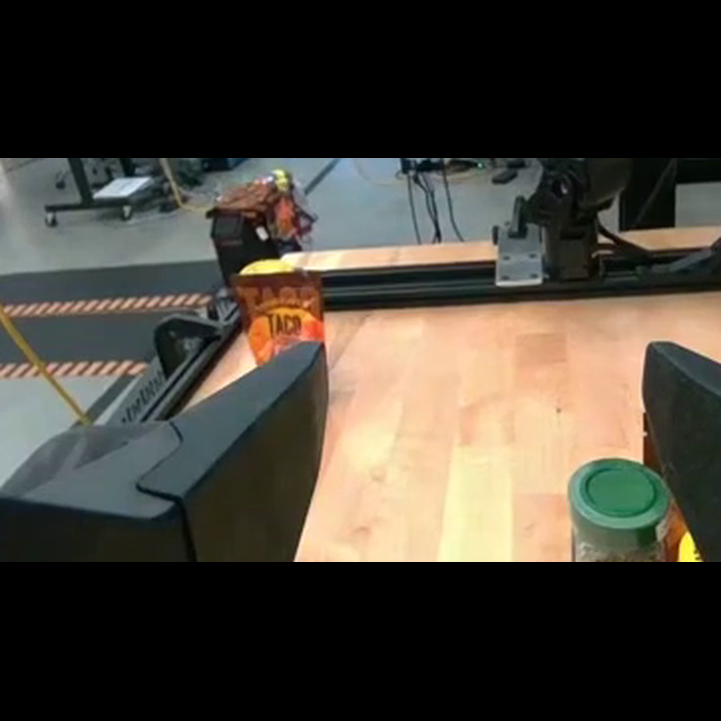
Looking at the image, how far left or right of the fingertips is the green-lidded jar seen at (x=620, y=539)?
7 cm to the right
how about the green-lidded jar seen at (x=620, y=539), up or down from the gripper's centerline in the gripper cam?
down
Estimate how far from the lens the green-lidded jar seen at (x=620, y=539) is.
roughly 27 cm
